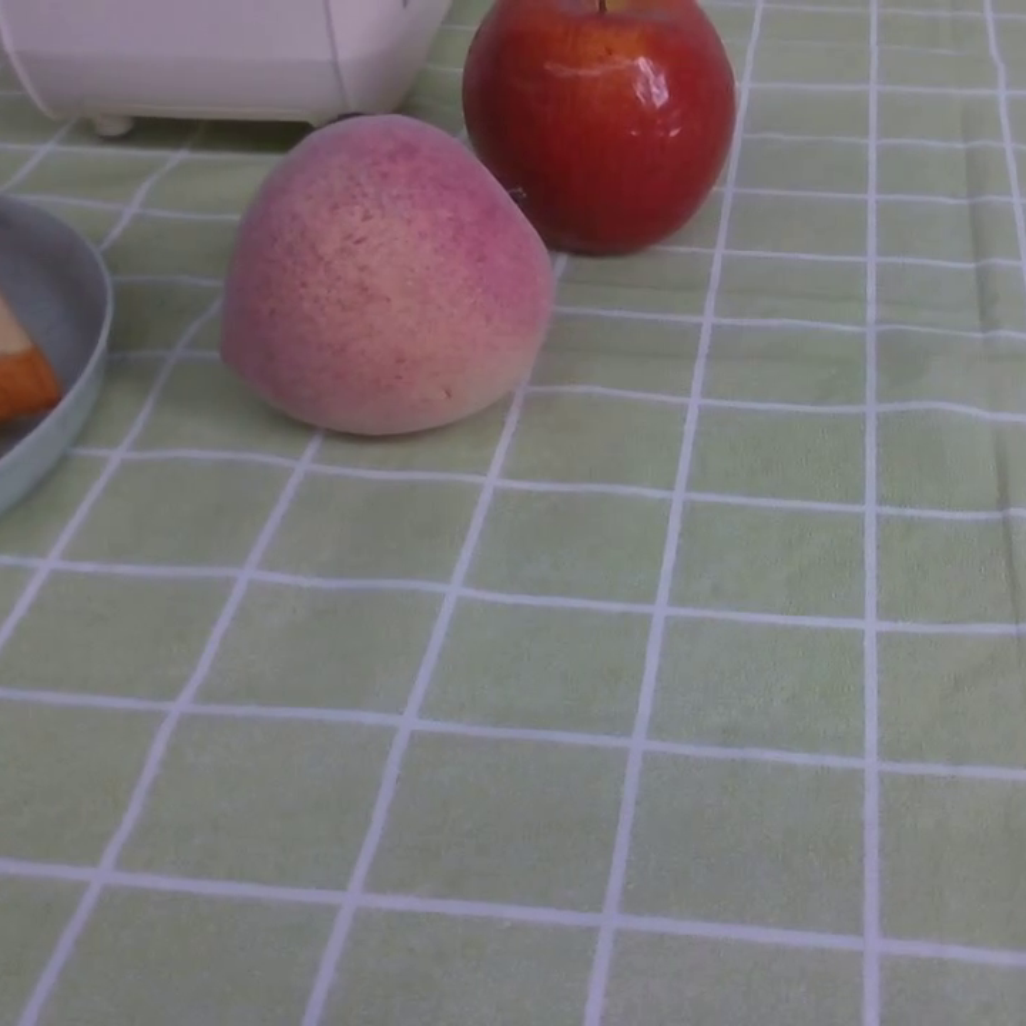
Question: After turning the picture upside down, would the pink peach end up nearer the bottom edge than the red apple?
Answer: no

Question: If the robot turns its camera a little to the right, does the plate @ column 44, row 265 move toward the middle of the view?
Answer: no

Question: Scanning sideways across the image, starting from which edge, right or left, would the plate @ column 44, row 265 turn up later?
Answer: right

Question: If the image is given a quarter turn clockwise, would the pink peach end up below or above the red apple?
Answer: above

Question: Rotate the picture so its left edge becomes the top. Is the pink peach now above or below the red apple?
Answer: above

